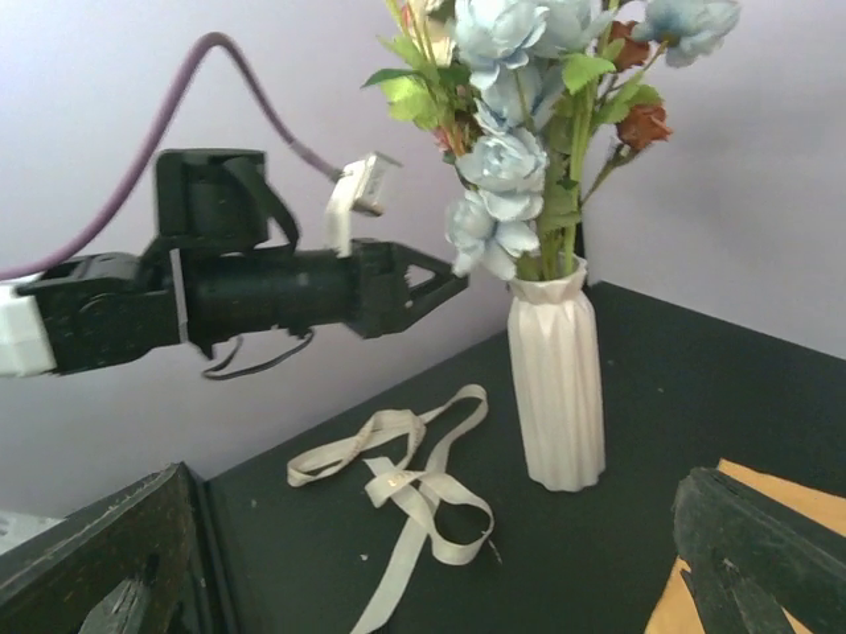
Relative to the vase, is the paper at (682, 610) on the left or the right in the image?
[A] left
[B] right
[B] right
If the robot picked up the paper at (682, 610) and carried it over to the vase, would it move up or down in the image?
[A] down
[B] up
[B] up
